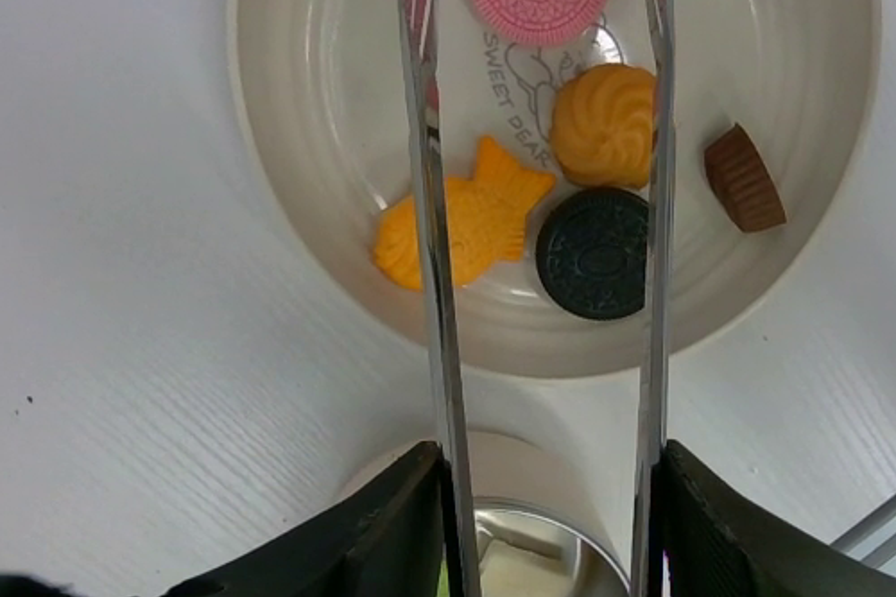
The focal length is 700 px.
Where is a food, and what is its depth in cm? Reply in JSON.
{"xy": [603, 112], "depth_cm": 22.6}
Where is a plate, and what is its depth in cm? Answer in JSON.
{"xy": [778, 31], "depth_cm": 23.6}
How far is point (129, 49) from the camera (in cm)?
21.4
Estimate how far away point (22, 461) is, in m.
0.251
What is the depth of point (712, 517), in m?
0.100
